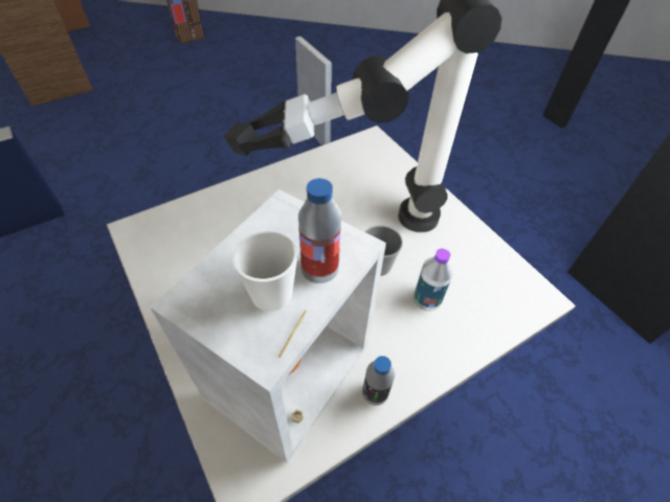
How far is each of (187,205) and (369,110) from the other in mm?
600

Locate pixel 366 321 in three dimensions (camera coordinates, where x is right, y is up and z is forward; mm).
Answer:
(58, -129, 800)

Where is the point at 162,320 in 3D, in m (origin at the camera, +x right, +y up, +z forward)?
(-0.227, -0.092, 0.579)

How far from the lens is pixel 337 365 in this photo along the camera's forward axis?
0.86 meters

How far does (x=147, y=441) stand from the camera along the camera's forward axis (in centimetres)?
143.2

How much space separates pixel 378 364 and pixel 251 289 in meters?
0.32

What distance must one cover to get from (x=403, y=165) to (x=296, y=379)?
0.70 meters

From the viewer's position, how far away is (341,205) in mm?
1158

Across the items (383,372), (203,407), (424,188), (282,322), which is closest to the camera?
(282,322)

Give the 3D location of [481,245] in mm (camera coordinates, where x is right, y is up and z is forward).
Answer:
(360, 14, 1083)

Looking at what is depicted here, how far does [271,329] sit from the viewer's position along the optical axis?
0.55 metres

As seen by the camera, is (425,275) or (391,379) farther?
(425,275)

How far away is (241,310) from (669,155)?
1.45m

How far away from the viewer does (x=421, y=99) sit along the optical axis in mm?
2715

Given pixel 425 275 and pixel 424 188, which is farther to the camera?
pixel 424 188

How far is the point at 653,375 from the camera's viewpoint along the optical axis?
161.5 cm

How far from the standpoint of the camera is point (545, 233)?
204.2 centimetres

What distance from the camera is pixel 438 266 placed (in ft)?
2.83

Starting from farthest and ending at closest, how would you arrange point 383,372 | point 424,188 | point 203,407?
1. point 424,188
2. point 203,407
3. point 383,372

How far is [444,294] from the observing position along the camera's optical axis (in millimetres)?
922

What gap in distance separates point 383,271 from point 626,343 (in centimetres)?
127.0

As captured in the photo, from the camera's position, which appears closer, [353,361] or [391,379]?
[391,379]

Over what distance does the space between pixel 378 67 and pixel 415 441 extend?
1190 millimetres
